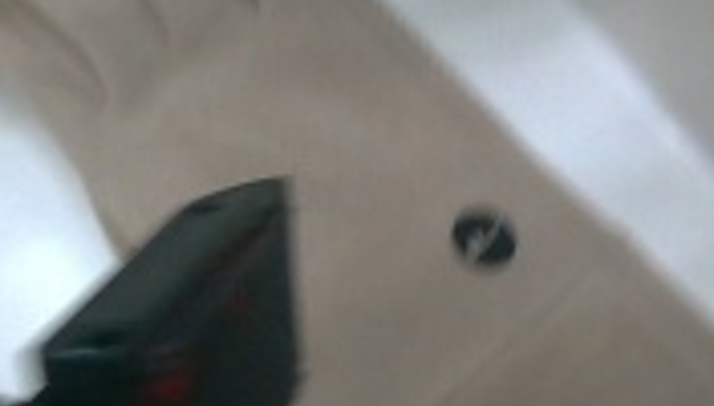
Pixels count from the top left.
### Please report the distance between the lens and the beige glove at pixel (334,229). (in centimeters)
Estimated at 19.8 cm.

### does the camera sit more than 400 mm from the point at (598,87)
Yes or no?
No.

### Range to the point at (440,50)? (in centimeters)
I'd say 25.7 cm.

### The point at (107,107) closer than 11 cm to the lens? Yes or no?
No.

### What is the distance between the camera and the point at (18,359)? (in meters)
About 0.219 m from the camera.

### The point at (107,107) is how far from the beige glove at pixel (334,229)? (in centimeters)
I get 6.3 cm.

